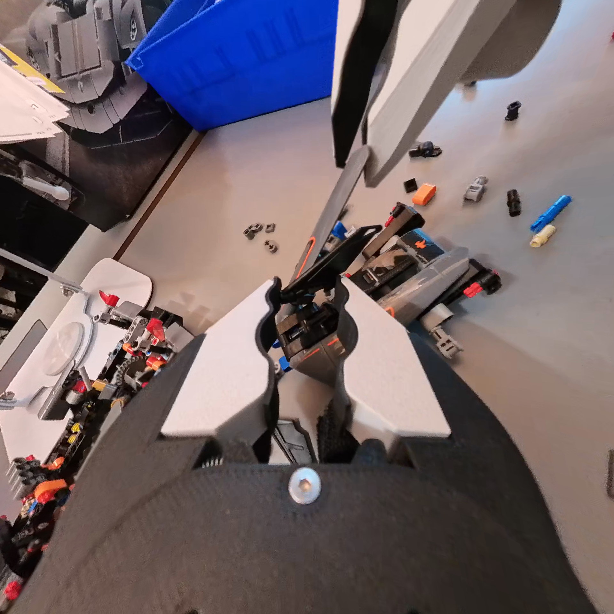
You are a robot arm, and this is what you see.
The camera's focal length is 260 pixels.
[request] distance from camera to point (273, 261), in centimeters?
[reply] 21.9 centimeters.
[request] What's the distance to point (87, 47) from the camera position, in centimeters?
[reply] 30.5 centimeters.
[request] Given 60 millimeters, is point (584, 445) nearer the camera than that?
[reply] No.
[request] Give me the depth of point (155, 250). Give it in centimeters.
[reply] 31.3 centimeters.
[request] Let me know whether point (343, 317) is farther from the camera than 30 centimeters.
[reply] No.
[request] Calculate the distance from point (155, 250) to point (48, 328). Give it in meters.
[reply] 0.202 meters.
